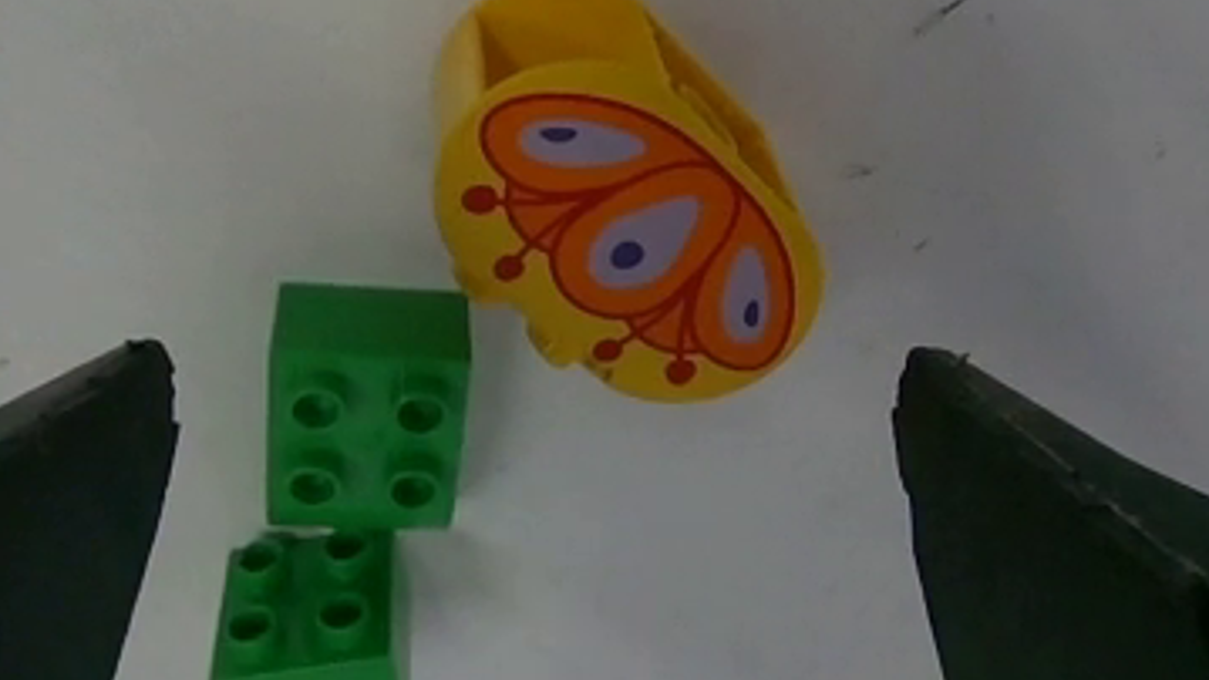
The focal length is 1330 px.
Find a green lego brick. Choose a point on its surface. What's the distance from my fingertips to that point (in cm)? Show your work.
Where the fingertips would meet: at (527, 372), depth: about 14.9 cm
Green lego brick: at (314, 610), depth: about 22.7 cm
Forward = object depth - fingertip depth = 22.7 - 14.9 = 7.8 cm
Right of the fingertips: about -3.9 cm
Down from the fingertips: about 5.1 cm
Total distance = sqrt(forward^2 + right^2 + down^2) = sqrt(7.8^2 + (-3.9)^2 + 5.1^2) = 10.1 cm
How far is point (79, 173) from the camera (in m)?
0.20
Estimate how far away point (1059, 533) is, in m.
0.10
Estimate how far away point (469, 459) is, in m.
0.24
